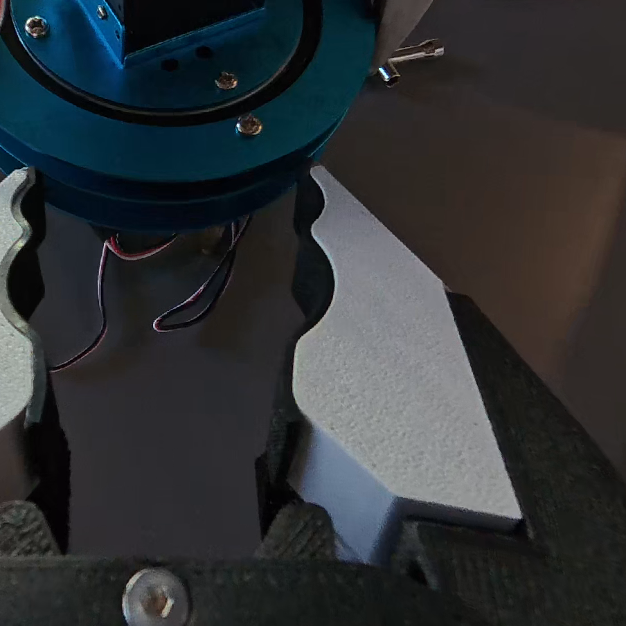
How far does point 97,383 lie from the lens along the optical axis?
0.569 feet

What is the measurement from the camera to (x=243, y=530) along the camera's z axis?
0.176m

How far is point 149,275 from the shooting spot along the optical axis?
0.189 m

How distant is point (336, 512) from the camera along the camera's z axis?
0.077m

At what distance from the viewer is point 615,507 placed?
76mm

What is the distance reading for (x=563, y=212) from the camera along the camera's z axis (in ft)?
0.814

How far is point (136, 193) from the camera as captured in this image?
123mm
